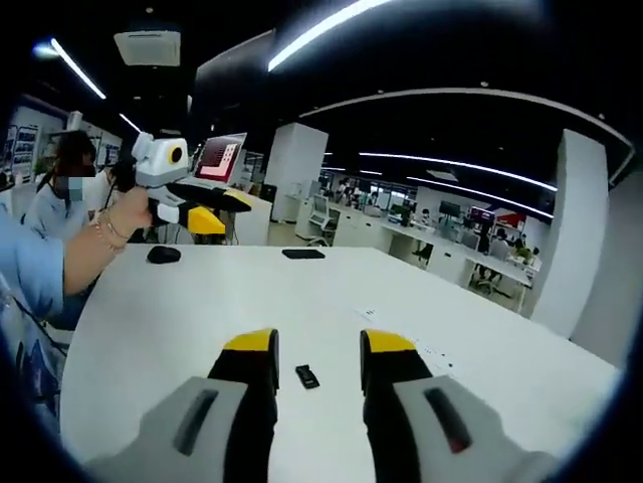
**Question:** If you measured from the camera, would the surface at (371, 203) or the surface at (229, 301) be closer?
**Answer:** I'd say the surface at (229, 301).

**Question:** Between the surface at (315, 308) and the surface at (408, 300), what's closest to the camera?
**Answer:** The surface at (315, 308) is in front.

**Question:** how far past the surface at (338, 221) is the surface at (420, 179), depth-wise
Roughly is fine.
**Answer:** 39 in more distance.

**Question:** Tell me how far into the scene the surface at (432, 321) sits, measured from the camera. Roughly is fine.
**Answer:** About 18 in.

**Question:** For the log: distance between the surface at (371, 203) and the surface at (229, 301)? Roughly is fine.
**Answer:** About 163 in.

